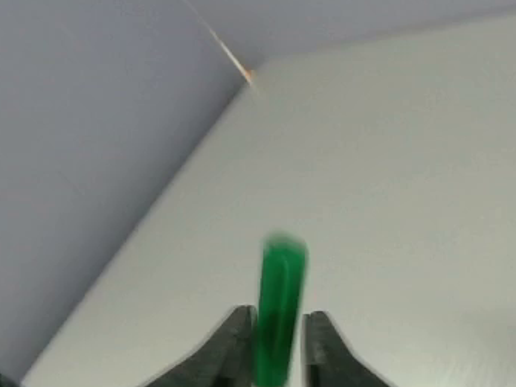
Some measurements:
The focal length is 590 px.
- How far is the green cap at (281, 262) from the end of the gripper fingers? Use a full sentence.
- The separation between the fingertips and the green cap at (281, 262) measures 14 millimeters.
